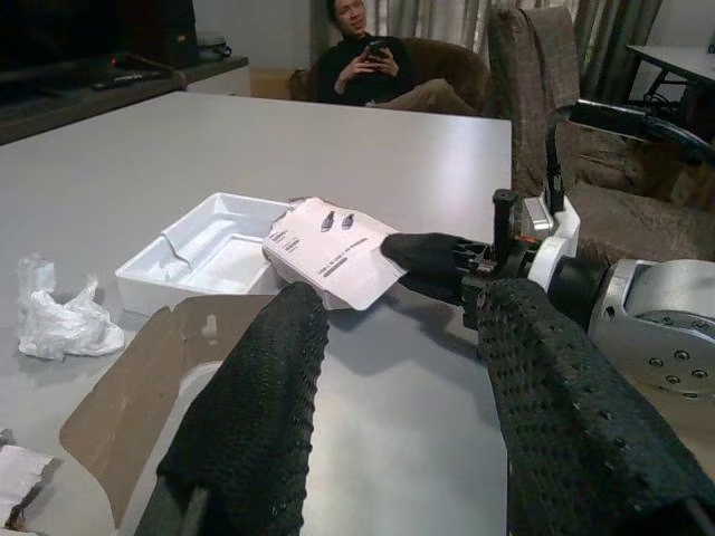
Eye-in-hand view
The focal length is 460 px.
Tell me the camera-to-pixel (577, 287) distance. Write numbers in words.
Nine inches.

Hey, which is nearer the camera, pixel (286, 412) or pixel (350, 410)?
Pixel (286, 412).

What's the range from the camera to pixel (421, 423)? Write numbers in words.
Ten inches.

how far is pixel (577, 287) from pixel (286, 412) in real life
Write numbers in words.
Eight inches.

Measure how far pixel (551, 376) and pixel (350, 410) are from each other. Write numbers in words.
Eight inches.

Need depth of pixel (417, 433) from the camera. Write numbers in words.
Nine inches.

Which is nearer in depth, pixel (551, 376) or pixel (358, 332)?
Pixel (551, 376).

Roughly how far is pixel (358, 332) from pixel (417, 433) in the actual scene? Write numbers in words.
Three inches.

